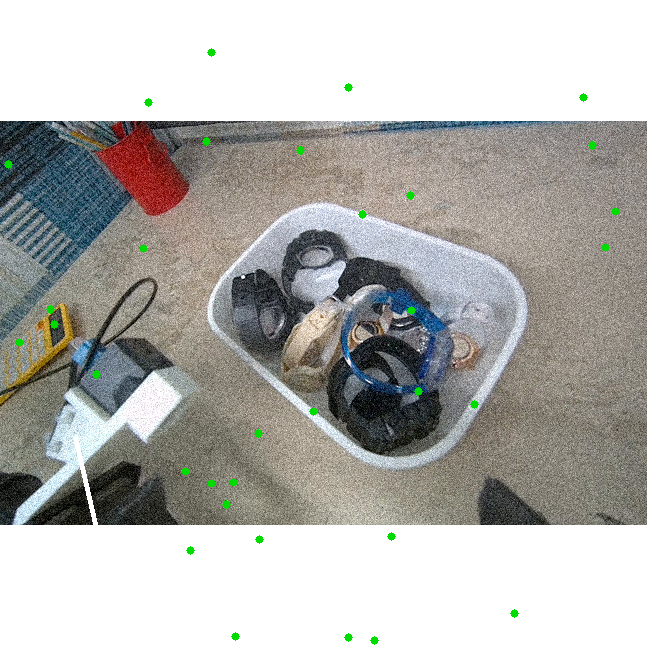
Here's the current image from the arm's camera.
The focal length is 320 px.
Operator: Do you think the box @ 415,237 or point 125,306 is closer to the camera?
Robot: That would be the box @ 415,237.
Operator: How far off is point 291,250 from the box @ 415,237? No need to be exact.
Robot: That's roughly 131 mm.
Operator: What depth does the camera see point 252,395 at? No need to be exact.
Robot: 317 mm.
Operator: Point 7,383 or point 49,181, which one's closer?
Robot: It looks like point 7,383 is nearer.
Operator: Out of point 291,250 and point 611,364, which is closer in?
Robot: Going with point 611,364.
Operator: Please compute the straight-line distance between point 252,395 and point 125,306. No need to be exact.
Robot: Approximately 269 mm.
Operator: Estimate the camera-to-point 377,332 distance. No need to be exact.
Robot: I'd estimate 277 mm.
